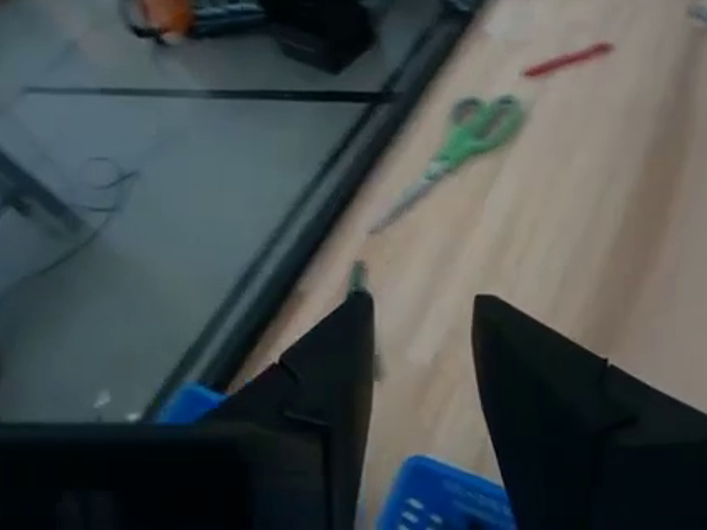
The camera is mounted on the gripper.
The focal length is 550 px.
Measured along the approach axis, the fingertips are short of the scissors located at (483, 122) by 43.6 cm.
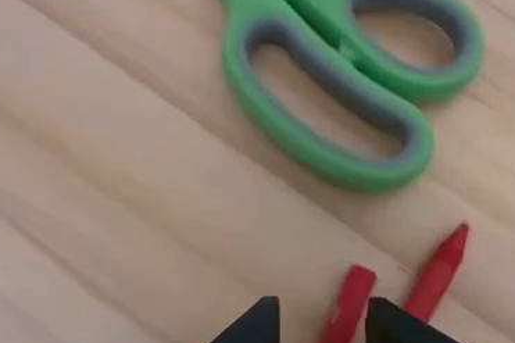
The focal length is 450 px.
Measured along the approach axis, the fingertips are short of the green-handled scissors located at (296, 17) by 6.3 cm.
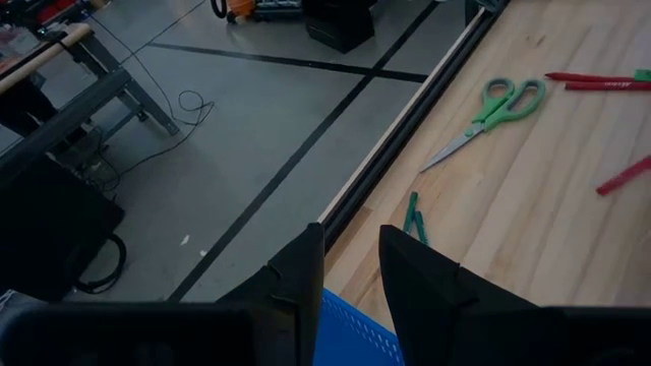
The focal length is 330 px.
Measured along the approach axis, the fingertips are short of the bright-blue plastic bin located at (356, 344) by 14.1 cm.
